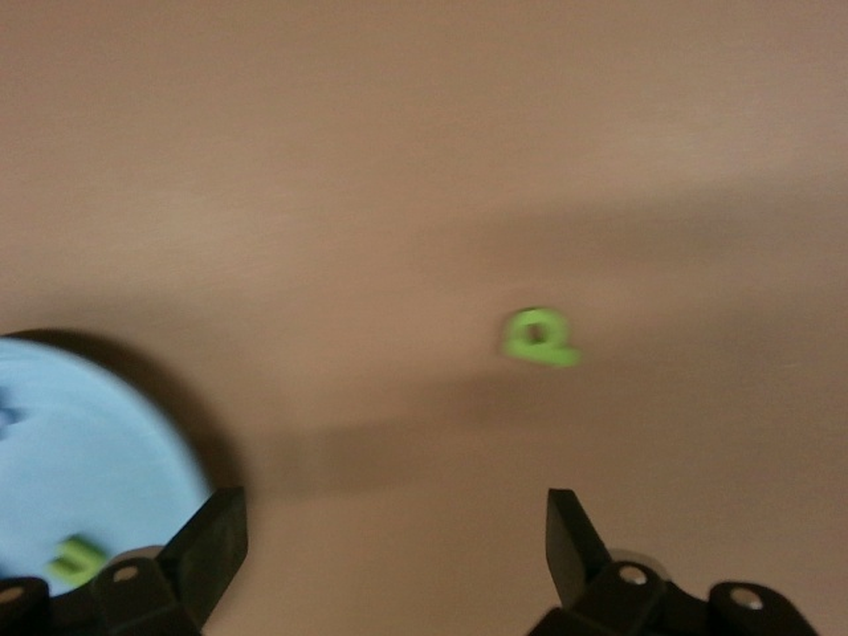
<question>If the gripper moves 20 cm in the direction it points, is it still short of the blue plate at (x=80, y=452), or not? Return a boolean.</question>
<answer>false</answer>
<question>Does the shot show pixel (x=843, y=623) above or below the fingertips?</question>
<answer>below</answer>
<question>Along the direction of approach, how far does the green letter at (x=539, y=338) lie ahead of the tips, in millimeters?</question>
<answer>about 88 mm</answer>
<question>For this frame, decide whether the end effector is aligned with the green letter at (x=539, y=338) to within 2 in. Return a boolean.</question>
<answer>false</answer>
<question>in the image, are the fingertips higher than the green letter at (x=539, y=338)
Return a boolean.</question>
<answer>false</answer>
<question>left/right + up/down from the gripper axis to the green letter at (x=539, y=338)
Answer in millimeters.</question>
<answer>right by 64 mm, then up by 48 mm</answer>
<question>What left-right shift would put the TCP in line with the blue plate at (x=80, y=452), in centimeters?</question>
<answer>left by 17.0 cm</answer>
